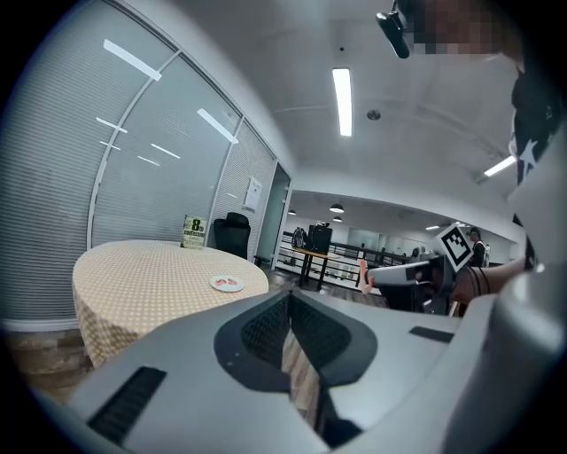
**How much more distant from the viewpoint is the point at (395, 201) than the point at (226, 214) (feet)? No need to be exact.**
around 3 feet

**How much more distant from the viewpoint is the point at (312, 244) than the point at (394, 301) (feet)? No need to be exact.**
around 7 feet

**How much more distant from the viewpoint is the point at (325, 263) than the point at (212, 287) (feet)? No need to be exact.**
around 7 feet

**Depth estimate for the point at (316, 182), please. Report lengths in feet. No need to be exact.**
around 10 feet

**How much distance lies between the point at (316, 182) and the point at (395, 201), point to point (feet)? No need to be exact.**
around 6 feet

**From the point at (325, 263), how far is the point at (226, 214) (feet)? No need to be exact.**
around 7 feet

